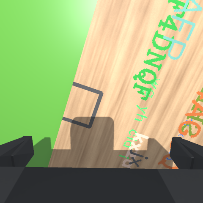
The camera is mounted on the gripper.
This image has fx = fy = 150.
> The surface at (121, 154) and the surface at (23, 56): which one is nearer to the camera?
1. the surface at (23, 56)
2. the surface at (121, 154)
1. the surface at (23, 56)
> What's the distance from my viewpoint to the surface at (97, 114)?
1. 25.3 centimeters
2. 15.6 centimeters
2. 15.6 centimeters
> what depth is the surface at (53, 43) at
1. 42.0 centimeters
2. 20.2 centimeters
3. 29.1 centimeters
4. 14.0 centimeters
4. 14.0 centimeters
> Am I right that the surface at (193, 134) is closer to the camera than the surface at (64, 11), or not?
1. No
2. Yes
1. No
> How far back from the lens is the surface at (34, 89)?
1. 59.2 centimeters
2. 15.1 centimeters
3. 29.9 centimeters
2. 15.1 centimeters
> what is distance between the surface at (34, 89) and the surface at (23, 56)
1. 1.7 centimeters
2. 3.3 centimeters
2. 3.3 centimeters
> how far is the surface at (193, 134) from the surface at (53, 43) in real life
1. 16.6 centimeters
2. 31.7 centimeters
1. 16.6 centimeters
